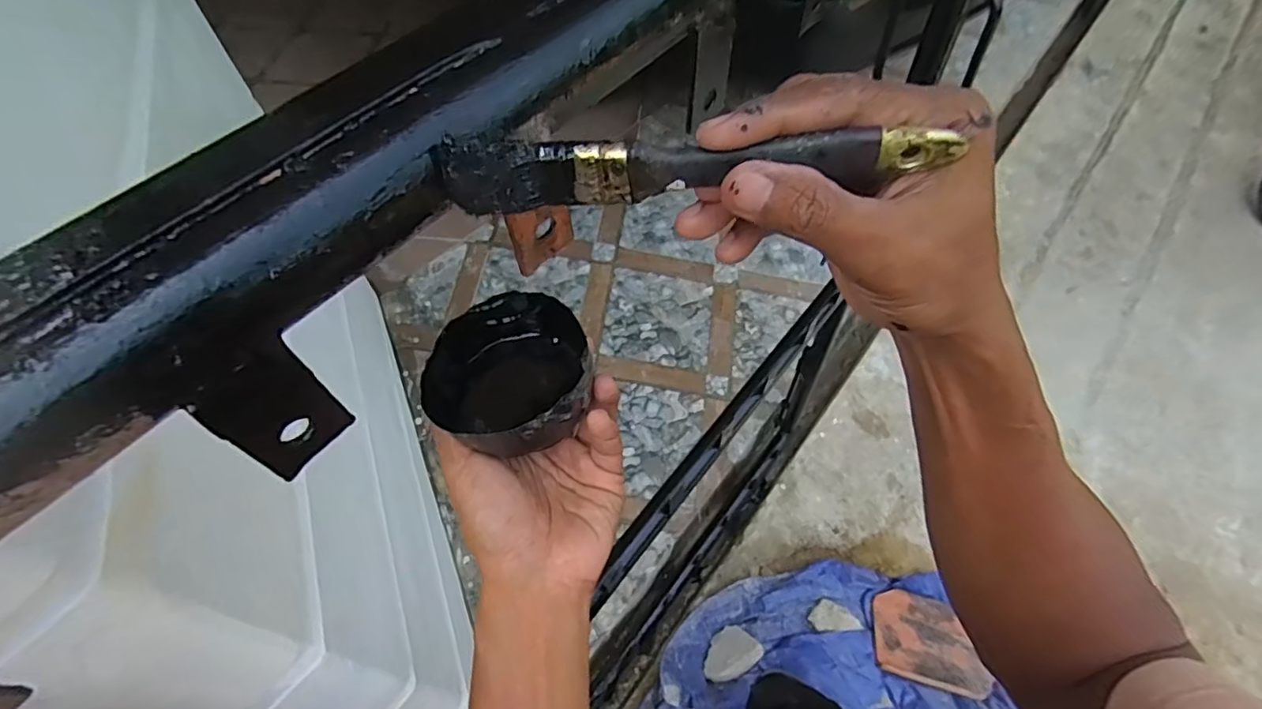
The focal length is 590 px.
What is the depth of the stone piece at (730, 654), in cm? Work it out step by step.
Edges: (749, 633), (708, 679)
Physical size across the view ≈ 13.4 cm
Apparent size = √((749 − 708)² + (679 − 633)²) = 62 px
Distance = focal length × physical size ÷ apparent size = 590 × 13.4 ÷ 62 = 127.5 cm
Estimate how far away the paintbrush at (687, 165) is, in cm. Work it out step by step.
Edges: (441, 175), (956, 161)
Physical size across the view ≈ 17.6 cm
Apparent size = √((956 − 441)² + (175 − 161)²) = 515 px
Distance = focal length × physical size ÷ apparent size = 590 × 17.6 ÷ 515 = 20.2 cm
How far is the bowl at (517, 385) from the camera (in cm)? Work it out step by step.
Edges: (420, 376), (594, 376)
Physical size across the view ≈ 9.2 cm
Apparent size = 594 − 420 = 174 px
Distance = focal length × physical size ÷ apparent size = 590 × 9.2 ÷ 174 = 31.2 cm
